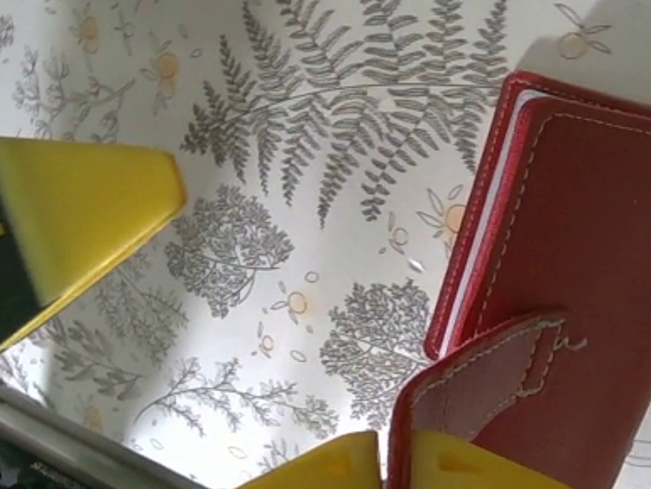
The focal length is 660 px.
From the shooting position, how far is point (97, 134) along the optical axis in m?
0.34

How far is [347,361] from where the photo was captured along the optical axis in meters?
0.26

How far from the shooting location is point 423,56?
0.730 ft

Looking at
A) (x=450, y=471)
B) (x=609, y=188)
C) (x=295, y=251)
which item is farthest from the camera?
(x=295, y=251)

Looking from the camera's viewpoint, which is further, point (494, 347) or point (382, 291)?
point (382, 291)

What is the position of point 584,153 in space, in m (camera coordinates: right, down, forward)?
(0.055, -0.019, 0.135)

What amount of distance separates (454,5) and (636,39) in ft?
0.20

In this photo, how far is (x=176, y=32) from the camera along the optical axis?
0.29 m

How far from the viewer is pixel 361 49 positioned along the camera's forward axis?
0.779 ft

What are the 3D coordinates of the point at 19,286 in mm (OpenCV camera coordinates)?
(-61, 8, 138)

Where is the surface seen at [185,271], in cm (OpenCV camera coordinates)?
(-6.4, 1.2, 31.1)

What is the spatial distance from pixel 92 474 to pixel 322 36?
0.28 metres

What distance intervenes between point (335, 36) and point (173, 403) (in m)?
0.19

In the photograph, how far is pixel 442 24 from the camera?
0.22m

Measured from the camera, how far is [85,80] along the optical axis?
335 millimetres

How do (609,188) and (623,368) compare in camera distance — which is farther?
(623,368)

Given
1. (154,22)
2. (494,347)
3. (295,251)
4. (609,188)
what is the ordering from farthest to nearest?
(154,22) → (295,251) → (609,188) → (494,347)

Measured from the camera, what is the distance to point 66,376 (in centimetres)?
38.2

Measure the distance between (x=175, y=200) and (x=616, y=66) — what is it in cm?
13.1

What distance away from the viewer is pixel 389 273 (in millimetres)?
244

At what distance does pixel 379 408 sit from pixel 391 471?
0.18 meters

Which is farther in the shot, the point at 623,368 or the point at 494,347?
the point at 623,368
